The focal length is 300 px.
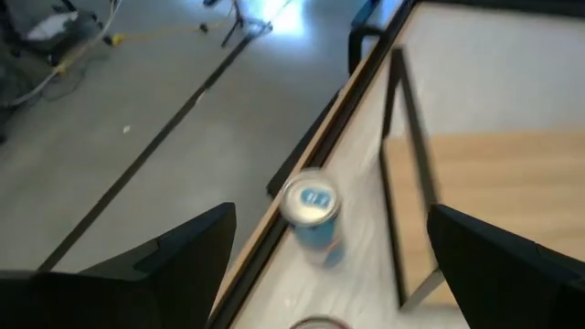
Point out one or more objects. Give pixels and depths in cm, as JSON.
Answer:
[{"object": "blue-topped can", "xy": [312, 212], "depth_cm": 24.3}]

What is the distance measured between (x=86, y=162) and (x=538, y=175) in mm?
2070

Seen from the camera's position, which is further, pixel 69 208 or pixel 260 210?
pixel 69 208

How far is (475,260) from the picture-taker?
78 millimetres

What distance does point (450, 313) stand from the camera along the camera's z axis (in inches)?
11.89

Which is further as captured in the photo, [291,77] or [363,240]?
[291,77]

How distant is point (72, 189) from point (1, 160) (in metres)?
0.70

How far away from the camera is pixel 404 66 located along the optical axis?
24.9cm

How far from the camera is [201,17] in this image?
2.45 m

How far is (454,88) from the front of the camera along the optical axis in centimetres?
46.4

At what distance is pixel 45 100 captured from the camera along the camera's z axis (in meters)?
2.17

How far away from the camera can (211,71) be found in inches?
79.58

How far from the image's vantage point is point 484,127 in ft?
1.36

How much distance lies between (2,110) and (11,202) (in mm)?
955

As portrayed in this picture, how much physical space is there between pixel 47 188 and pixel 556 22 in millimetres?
2224

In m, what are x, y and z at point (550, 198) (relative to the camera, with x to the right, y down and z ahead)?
(0.264, 0.032, 0.302)

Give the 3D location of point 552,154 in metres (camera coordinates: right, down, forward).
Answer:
(0.288, -0.014, 0.328)

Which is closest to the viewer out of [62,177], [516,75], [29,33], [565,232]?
[565,232]
